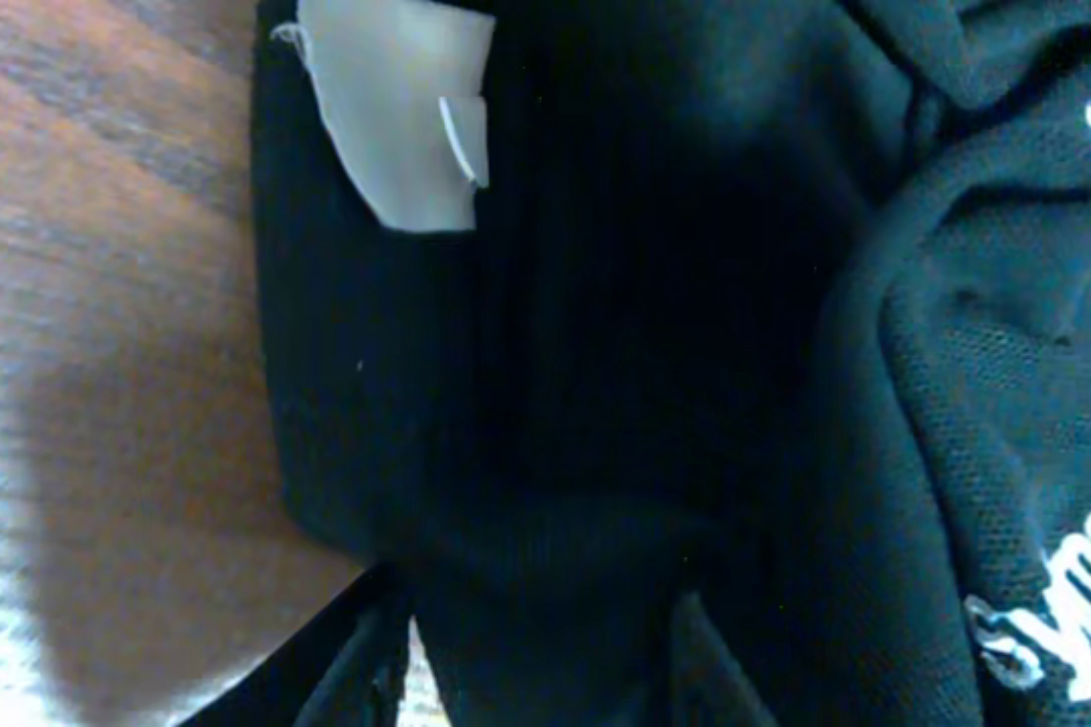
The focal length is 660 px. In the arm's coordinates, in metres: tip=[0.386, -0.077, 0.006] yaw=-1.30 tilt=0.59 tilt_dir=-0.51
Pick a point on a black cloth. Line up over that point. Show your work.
Black cloth: pixel (720, 421)
Spot straight below the gripper: (524, 597)
Error right in the picture ≈ 0.029 m
Error up in the picture ≈ 0.025 m
Picture right, in the arm's axes = (cos(yaw), sin(yaw)) = (cos(-1.30), sin(-1.30)) = (0.267, -0.964)
Picture up, in the arm's axes = (-sin(yaw), cos(yaw)) = (0.964, 0.267)
Move = error right × picture right + error up × picture up = 0.029 × (0.267, -0.964) + 0.025 × (0.964, 0.267) = (0.032, -0.021) m
Target = tip + move = (0.386, -0.077) + (0.032, -0.021) = (0.418, -0.098) m
Distance to move = √(0.032² + (-0.021)²) = 0.038 m
Already lined up (within 0.02 m)? 0.038 ≥ 0.02, so no
